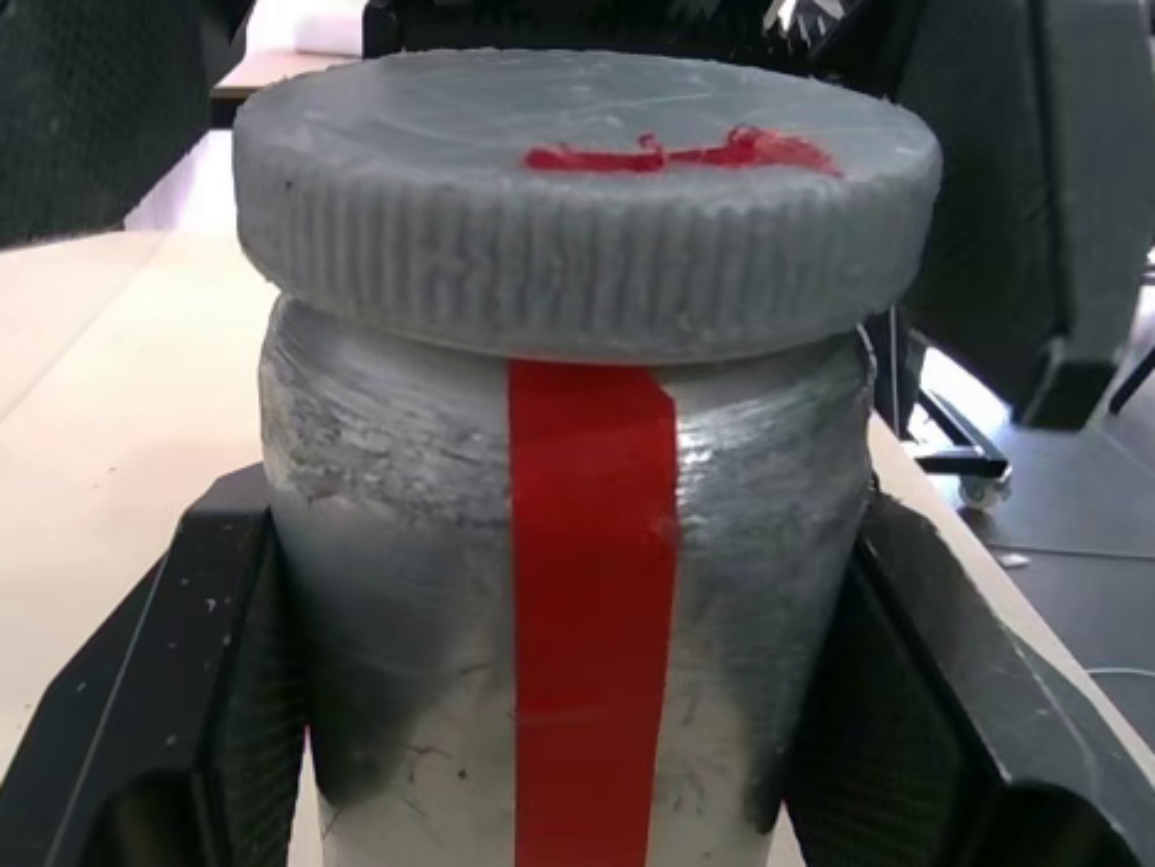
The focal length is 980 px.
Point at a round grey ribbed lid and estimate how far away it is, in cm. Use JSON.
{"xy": [397, 203], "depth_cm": 5.5}
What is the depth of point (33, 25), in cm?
6.9
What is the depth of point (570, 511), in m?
0.059
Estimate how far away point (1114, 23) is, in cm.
6.3
